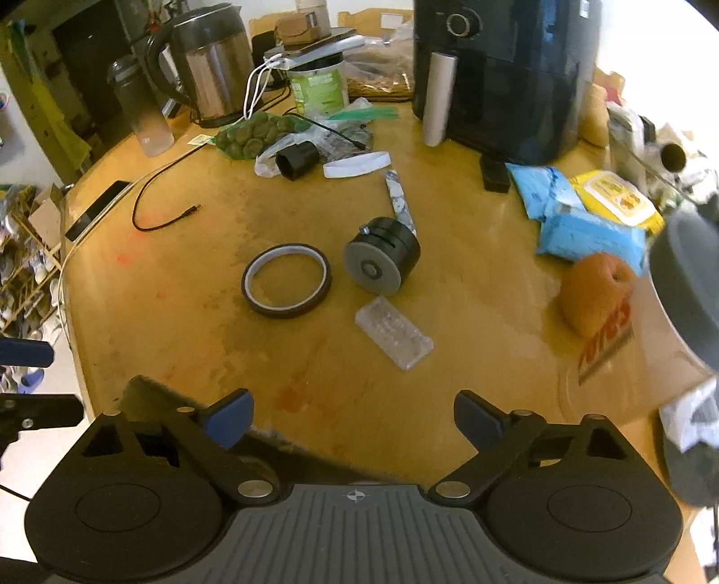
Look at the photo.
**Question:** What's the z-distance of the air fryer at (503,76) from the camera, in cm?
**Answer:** 30.7 cm

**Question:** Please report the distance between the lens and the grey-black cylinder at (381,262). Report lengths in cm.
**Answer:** 27.0 cm

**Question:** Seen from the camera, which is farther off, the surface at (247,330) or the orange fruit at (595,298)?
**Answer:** The surface at (247,330)

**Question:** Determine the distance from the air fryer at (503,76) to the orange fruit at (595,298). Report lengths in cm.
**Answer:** 29.0 cm

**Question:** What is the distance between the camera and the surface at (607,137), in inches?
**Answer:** 16.2 in

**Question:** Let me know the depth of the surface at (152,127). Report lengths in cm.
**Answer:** 50.8 cm

